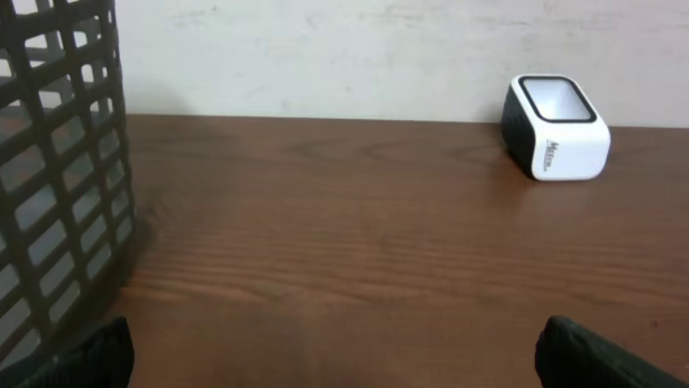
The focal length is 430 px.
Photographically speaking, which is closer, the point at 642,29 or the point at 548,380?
the point at 548,380

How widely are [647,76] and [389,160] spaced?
0.386 m

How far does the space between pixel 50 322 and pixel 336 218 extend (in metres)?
0.240

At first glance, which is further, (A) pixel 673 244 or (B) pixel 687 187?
(B) pixel 687 187

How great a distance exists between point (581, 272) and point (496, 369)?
0.136 m

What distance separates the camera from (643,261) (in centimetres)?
37.4

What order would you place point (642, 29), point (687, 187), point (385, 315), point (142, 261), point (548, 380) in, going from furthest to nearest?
point (642, 29)
point (687, 187)
point (142, 261)
point (385, 315)
point (548, 380)

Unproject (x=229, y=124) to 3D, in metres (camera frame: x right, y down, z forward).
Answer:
(-0.158, -0.095, 0.575)

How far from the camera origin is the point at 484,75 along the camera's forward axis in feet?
1.882

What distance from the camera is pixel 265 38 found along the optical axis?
1.769ft

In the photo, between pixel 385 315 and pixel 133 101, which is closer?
pixel 385 315

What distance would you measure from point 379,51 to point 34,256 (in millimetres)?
450

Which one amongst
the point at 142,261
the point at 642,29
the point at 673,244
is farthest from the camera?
the point at 642,29

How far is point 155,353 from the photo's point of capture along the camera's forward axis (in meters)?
0.276

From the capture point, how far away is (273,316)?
1.005ft

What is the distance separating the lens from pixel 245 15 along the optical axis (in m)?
0.523

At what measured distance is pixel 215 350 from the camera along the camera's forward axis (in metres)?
0.280

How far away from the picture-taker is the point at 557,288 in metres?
0.343

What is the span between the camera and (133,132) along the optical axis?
1.791 ft

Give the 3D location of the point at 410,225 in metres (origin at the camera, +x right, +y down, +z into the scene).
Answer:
(0.062, 0.029, 0.405)

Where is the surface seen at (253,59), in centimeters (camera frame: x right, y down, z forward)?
(-12.0, -17.7, 55.3)

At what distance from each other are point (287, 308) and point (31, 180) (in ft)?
0.596

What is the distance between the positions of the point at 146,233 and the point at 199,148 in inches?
6.48
